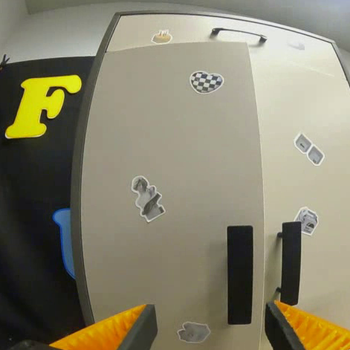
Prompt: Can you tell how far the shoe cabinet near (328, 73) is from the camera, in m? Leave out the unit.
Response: 0.406

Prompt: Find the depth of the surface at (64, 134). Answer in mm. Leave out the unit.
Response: 835

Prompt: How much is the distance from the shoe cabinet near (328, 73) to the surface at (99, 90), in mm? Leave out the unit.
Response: 472

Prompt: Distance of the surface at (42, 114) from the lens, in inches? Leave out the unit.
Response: 32.4

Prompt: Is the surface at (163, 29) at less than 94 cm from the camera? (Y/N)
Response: Y

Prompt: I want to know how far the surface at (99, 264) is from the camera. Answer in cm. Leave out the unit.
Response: 30.1

